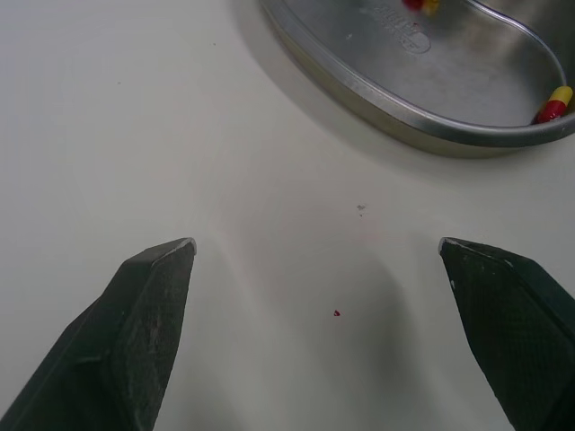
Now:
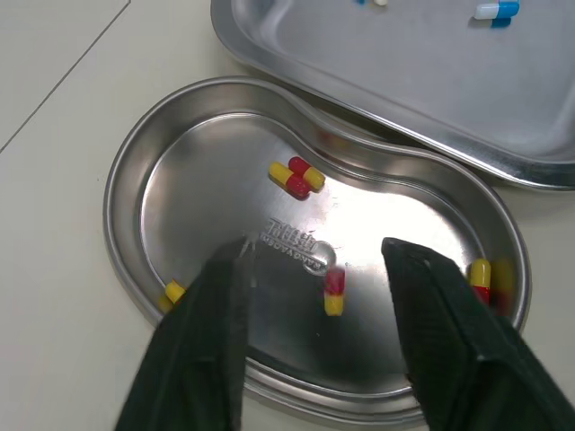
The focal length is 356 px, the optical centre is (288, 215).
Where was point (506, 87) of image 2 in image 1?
out of view
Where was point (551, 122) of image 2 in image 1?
out of view
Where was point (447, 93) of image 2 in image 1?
out of view
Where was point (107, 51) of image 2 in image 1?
out of view
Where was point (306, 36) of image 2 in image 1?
out of view
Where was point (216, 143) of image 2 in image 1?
out of view
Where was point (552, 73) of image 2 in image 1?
out of view
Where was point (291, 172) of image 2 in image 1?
out of view
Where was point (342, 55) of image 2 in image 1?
out of view
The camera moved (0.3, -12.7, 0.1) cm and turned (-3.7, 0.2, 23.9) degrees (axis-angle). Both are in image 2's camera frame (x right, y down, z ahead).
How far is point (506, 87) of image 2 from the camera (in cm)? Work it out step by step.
Same point in image 1: out of view, so can't triangulate
Depth by eye ≈ 17.5 cm
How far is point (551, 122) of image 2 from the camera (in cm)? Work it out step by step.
Same point in image 1: out of view, so can't triangulate
Depth by eye ≈ 16.6 cm
